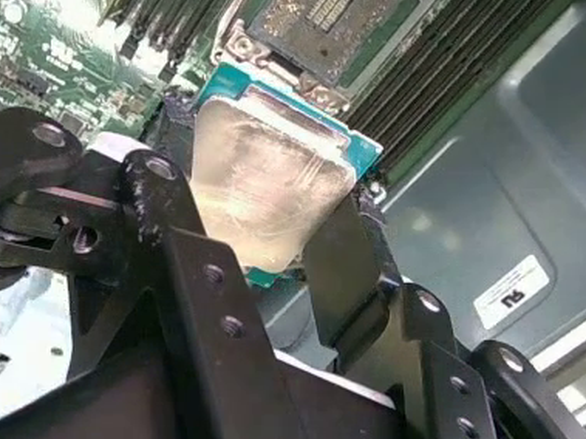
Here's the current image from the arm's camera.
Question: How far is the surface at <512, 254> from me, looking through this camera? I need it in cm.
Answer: 25.3 cm

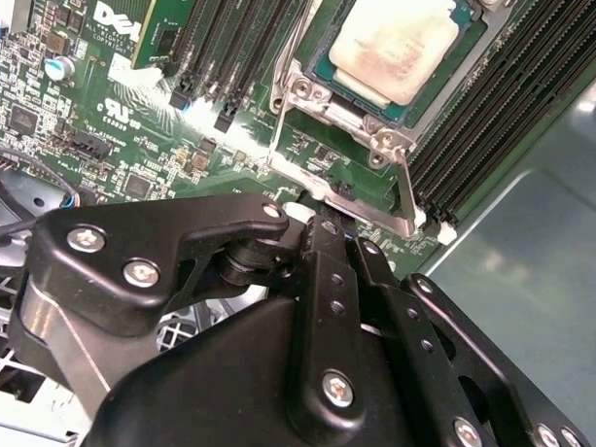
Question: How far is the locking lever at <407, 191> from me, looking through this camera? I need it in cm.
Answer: 18.6 cm

